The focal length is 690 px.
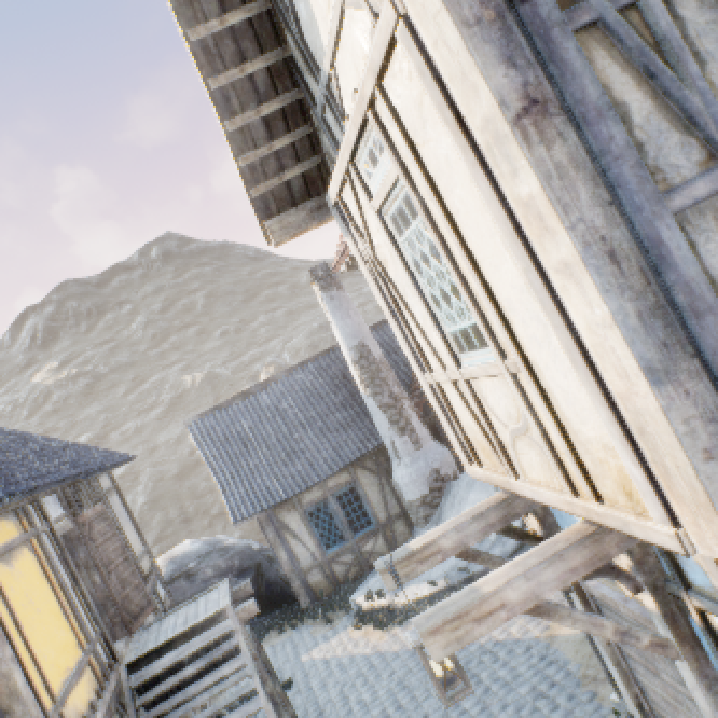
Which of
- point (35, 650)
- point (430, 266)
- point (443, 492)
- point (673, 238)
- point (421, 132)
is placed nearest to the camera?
point (673, 238)

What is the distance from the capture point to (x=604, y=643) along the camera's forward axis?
18.7 feet

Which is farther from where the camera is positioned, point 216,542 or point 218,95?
point 216,542

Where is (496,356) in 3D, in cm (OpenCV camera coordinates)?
(85, -2, 435)

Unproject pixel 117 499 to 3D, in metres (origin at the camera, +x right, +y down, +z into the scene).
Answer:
(-6.08, 3.48, 17.20)

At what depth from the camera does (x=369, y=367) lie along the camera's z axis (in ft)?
59.9

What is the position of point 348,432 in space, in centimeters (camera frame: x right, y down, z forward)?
(-34, 202, 1936)

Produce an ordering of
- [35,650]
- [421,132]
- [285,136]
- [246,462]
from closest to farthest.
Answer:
[421,132]
[285,136]
[35,650]
[246,462]

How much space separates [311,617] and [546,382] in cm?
1555

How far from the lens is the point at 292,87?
6424 mm

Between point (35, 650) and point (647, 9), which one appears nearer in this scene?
point (647, 9)

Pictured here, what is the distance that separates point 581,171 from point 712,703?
130 inches

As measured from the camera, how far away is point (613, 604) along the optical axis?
16.9 ft

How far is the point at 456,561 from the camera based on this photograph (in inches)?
618

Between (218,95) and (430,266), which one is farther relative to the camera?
(218,95)

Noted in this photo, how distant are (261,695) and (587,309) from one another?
8.08 m

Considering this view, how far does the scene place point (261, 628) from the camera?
18546 millimetres

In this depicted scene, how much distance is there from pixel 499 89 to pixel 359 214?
2952 mm

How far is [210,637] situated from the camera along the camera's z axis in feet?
33.4

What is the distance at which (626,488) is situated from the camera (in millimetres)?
3649

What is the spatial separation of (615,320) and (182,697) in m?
8.90

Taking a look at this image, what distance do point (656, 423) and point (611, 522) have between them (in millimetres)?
1101

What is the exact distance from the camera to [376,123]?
169 inches
